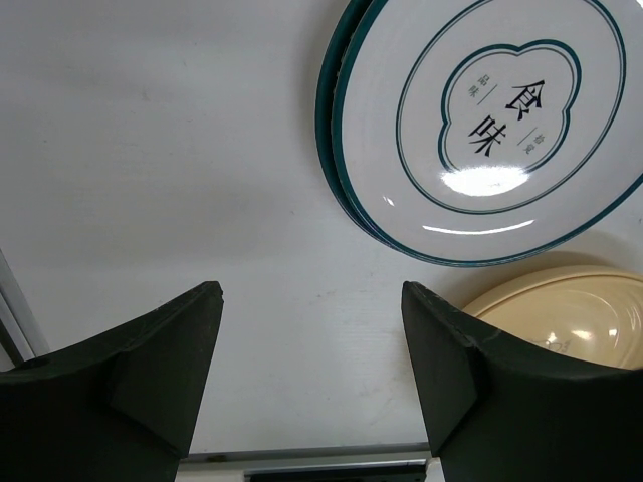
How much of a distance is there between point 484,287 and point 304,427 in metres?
0.219

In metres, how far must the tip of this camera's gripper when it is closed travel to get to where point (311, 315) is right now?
0.146

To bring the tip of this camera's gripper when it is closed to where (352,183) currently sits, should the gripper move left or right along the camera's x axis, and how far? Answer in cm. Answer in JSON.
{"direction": "right", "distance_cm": 2.0}

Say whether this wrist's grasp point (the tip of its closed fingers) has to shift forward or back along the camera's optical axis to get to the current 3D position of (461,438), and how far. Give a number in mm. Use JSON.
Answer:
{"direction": "back", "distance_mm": 64}

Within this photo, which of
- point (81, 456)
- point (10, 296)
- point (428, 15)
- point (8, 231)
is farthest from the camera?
point (10, 296)

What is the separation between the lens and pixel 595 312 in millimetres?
300

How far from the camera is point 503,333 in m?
0.092

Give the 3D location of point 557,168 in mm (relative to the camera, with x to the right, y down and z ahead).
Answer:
(132, -44, 221)

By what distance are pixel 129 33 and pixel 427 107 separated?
14.3 cm

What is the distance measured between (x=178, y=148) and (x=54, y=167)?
0.068 m

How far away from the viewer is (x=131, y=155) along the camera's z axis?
20.9 cm

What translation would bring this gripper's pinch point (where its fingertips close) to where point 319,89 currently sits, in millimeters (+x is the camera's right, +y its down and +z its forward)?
(4, -88, 31)

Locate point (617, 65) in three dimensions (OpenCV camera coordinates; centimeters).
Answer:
(14.4, -8.9, 19.1)

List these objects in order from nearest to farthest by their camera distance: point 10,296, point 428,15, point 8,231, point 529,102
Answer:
point 428,15 < point 529,102 < point 8,231 < point 10,296

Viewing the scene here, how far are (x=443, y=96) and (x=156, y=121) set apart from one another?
5.71 inches

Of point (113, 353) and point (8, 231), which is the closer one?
point (113, 353)

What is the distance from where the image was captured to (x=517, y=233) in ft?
0.779

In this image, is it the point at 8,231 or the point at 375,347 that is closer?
the point at 8,231

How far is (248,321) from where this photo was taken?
0.290 meters

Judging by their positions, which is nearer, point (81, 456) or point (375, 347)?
point (81, 456)

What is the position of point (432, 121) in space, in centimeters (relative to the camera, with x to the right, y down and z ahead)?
(5.5, -6.4, 20.0)

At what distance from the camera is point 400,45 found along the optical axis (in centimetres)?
17.4

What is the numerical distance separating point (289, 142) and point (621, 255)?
0.830ft

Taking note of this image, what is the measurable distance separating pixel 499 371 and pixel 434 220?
0.173m

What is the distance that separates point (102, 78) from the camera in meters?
0.185

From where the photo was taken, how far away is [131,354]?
0.082 m

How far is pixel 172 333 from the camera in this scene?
103 millimetres
